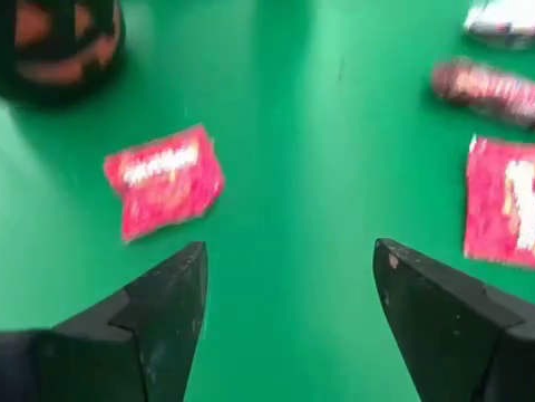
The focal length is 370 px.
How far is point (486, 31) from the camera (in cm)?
30.7
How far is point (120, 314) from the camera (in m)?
0.064
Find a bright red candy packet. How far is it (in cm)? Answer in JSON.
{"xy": [528, 221], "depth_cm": 23.4}
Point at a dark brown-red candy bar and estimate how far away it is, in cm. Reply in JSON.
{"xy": [469, 84], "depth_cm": 27.2}
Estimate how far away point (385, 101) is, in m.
0.300
